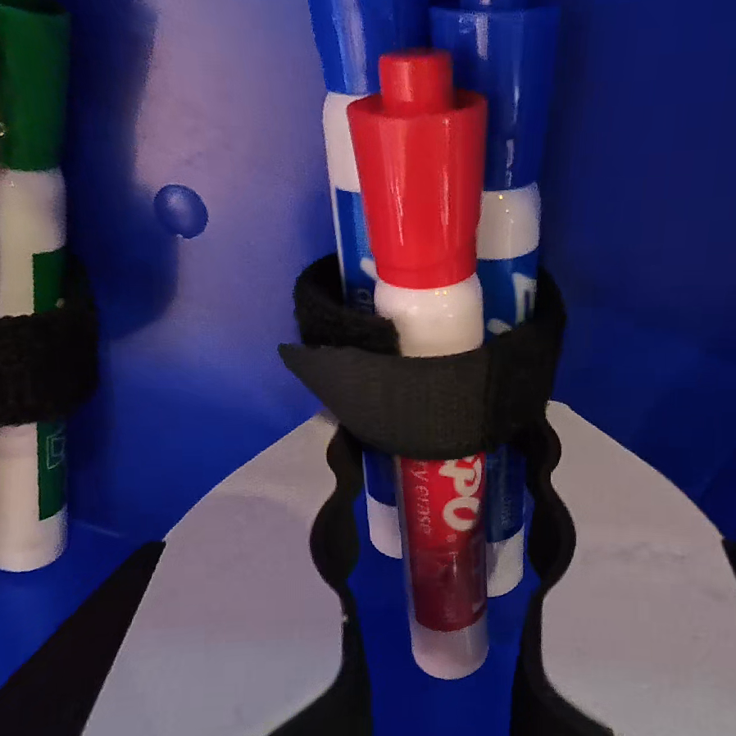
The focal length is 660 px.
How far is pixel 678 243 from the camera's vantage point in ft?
0.404

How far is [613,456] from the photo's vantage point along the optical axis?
0.102 m

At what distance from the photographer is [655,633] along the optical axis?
0.228 feet

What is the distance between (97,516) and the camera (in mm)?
177

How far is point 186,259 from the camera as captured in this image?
0.461 feet

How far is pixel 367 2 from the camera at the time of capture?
0.094 metres

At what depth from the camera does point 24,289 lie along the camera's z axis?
0.418 feet

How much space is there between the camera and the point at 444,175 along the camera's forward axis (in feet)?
0.287

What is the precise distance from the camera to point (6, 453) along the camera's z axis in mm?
143
